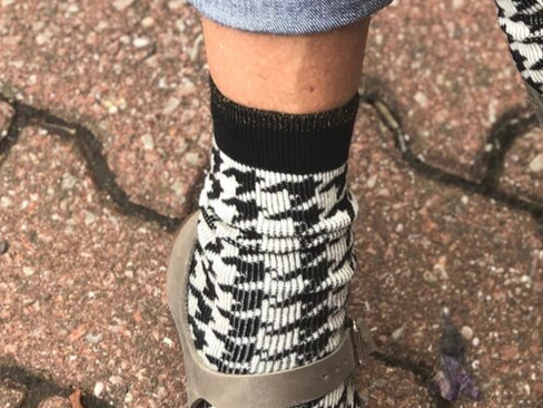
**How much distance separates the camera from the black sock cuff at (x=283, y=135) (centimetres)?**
90.1 cm

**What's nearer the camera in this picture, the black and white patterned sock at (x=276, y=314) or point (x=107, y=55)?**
the black and white patterned sock at (x=276, y=314)

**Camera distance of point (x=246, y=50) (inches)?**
34.9 in

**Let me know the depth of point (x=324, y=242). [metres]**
0.938 m

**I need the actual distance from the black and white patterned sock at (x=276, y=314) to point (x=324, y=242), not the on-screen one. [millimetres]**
44 mm

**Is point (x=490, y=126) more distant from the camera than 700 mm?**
yes

